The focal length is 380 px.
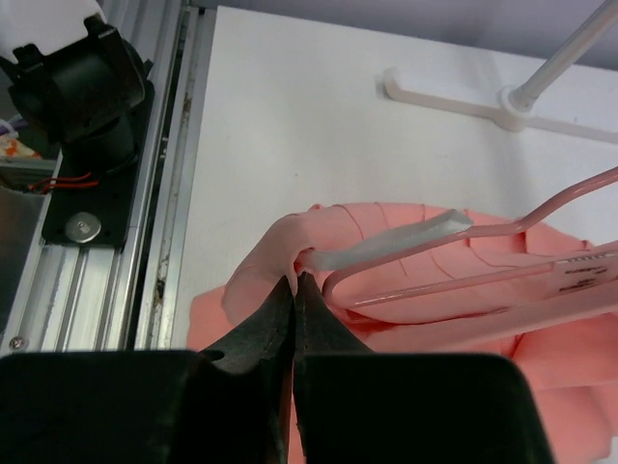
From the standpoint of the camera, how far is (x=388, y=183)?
0.438m

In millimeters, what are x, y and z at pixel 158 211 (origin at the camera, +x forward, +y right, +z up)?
(383, -153, 23)

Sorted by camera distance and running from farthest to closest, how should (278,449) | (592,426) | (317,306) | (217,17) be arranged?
1. (217,17)
2. (592,426)
3. (317,306)
4. (278,449)

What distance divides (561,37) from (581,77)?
0.233ft

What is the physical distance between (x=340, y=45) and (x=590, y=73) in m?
0.402

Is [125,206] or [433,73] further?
[433,73]

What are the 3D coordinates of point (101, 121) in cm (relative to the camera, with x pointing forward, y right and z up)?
(29.2, -16.2, 8.7)

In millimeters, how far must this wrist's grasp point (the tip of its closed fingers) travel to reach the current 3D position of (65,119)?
231

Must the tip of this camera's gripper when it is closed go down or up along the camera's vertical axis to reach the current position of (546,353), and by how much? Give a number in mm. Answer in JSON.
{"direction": "down", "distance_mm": 88}

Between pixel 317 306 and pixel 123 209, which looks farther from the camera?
pixel 123 209

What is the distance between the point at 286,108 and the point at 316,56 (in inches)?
4.00

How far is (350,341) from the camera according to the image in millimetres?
83

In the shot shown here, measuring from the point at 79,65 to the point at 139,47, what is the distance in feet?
0.753

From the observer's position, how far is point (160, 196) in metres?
0.390

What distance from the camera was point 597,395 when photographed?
0.345 metres

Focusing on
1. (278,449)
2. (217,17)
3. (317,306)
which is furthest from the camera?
(217,17)

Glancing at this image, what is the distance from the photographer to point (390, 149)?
458 mm

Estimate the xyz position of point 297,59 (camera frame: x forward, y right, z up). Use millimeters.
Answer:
(493, -17, 227)

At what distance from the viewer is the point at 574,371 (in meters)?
0.337

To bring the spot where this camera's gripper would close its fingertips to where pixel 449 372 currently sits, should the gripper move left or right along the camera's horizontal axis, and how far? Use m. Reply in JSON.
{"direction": "right", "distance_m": 0.017}

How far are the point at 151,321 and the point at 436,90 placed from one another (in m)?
0.429

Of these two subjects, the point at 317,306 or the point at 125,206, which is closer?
the point at 317,306

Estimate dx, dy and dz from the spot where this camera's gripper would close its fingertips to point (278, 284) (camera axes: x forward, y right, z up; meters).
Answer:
(-0.019, -0.006, 0.002)

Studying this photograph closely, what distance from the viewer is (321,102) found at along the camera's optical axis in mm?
469

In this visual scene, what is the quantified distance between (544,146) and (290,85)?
0.348 meters

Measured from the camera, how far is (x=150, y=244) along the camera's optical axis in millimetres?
375

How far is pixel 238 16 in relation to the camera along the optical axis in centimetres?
50.6
